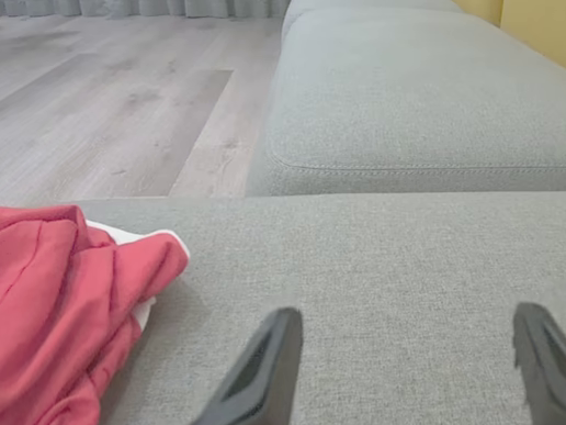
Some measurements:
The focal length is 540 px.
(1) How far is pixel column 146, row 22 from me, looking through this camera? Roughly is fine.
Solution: Approximately 357 centimeters.
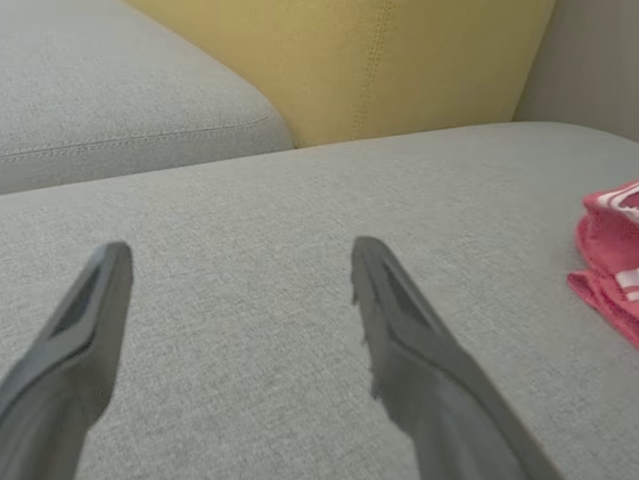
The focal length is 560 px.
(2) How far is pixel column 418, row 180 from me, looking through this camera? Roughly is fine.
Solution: Approximately 43 centimeters.
